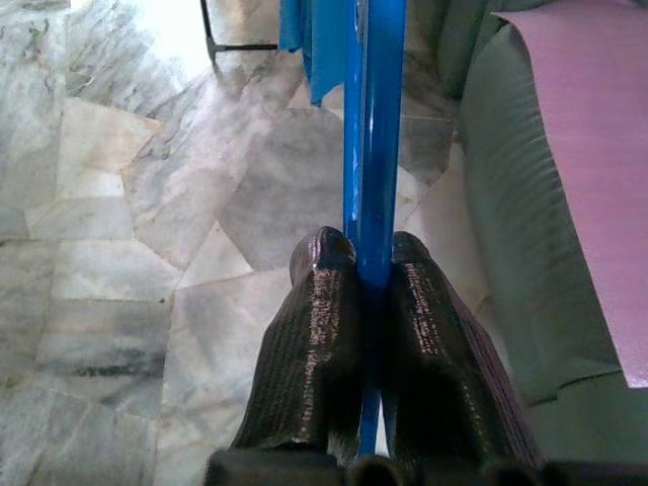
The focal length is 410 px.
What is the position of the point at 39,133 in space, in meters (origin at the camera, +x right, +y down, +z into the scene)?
(-0.739, -0.286, 1.075)

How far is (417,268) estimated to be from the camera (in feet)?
0.243

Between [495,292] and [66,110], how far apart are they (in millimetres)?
1170

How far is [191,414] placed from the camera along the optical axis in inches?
29.22

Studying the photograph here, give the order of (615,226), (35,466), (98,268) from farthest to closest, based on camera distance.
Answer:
(98,268) > (35,466) > (615,226)

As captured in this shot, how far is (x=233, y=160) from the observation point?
3.349 ft

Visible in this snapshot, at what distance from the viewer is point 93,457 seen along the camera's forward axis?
0.715m

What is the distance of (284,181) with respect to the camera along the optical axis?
3.233 feet

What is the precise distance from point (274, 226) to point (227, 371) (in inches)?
12.70

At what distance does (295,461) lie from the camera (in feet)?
0.198

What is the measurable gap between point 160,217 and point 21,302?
32.1 centimetres

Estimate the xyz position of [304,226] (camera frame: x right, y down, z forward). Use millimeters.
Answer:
(-42, -35, 923)

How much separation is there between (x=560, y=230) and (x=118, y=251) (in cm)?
83.7

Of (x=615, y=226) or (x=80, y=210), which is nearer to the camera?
(x=615, y=226)

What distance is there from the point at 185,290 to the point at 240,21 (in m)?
0.931

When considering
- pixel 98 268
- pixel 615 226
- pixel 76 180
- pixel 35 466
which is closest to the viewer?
pixel 615 226

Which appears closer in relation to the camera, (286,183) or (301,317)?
(301,317)

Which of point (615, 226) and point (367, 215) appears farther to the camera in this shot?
point (615, 226)

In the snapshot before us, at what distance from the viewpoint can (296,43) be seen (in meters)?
0.794

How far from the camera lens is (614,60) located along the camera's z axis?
1.798ft

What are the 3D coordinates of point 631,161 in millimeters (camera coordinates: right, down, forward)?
(351, -92, 468)

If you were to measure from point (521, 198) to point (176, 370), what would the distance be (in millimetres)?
666

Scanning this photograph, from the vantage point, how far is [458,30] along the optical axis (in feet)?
3.000
